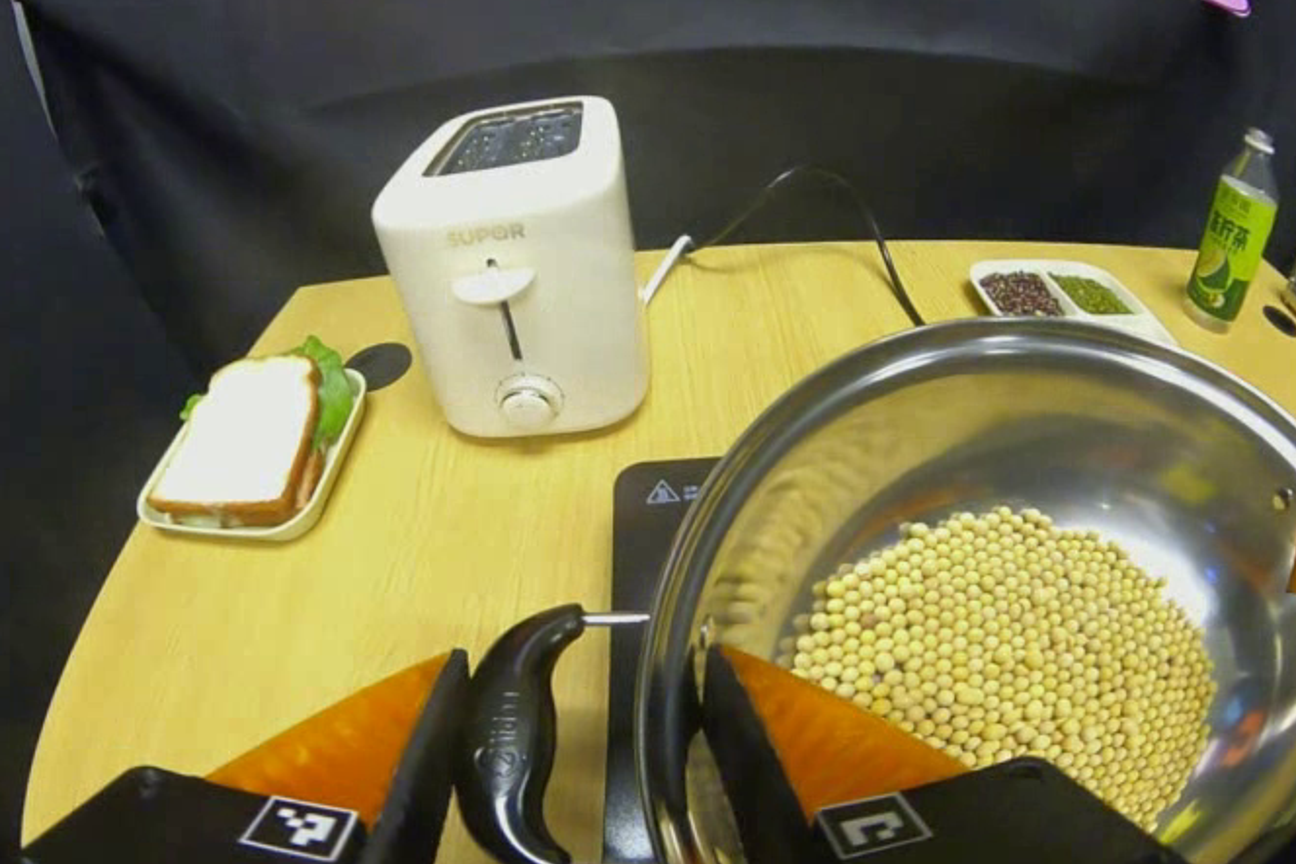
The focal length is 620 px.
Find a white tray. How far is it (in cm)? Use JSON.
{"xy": [157, 519], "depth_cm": 30.3}
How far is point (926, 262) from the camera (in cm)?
45.5
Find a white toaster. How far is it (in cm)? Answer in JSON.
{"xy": [502, 201], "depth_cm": 25.3}
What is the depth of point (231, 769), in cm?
7.6
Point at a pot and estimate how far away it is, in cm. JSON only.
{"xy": [988, 412], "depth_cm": 18.6}
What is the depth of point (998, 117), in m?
0.446
